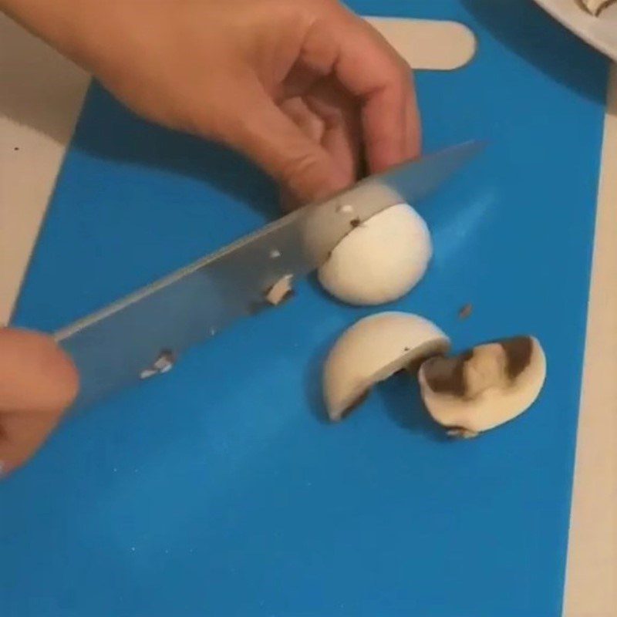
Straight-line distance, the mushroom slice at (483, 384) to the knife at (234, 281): one hundred seven millimetres.
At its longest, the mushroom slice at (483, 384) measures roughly forty-nine millimetres.
